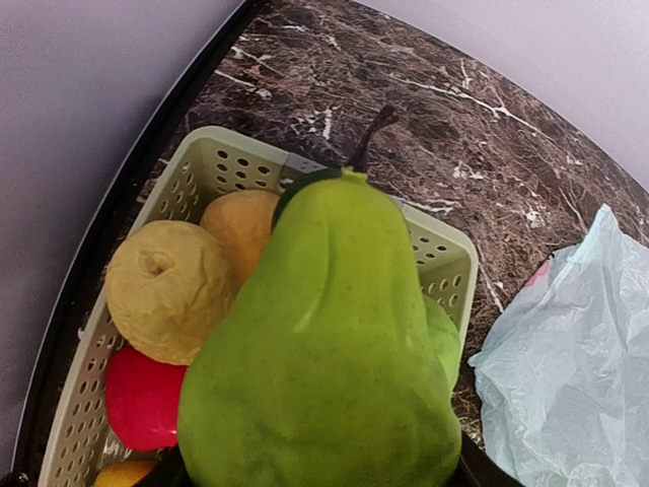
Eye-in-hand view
Prompt: Is pixel (67, 358) or pixel (582, 98) the nearer one? Answer in a sentence.
Response: Pixel (67, 358) is closest.

Prompt: How far is pixel (31, 377) away from pixel (432, 289)? Tell me briefly.
Response: 0.367 m or so.

Prompt: What's the as-the-crow-flies distance from pixel (67, 358) to pixel (590, 339)? Tell me briefly.
Response: Close to 0.523 m.

Prompt: If you measured from the camera, how much farther would pixel (537, 153) be than pixel (31, 377)? Tell me briefly.
Response: About 0.171 m.

Prompt: Estimate the true distance between pixel (537, 153) and pixel (316, 67). Answer in a sentence.
Response: It's about 0.320 m.

Prompt: farther from camera: pixel (432, 289) or pixel (316, 67)? Tell me briefly.
Response: Probably pixel (316, 67).

Prompt: Report the depth value at pixel (590, 339). Tell me briefly.
Response: Roughly 0.287 m from the viewpoint.

